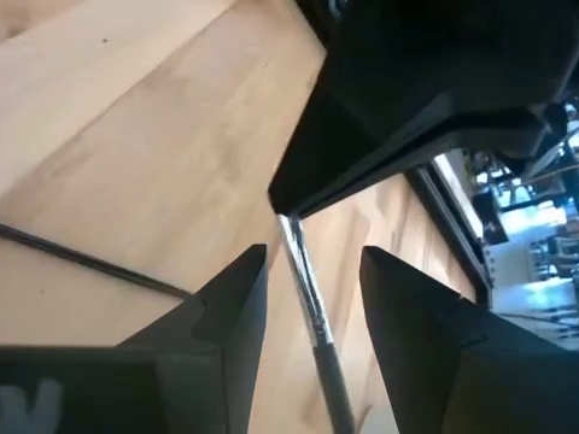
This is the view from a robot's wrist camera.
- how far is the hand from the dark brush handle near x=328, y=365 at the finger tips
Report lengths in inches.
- approximately 0.9 inches
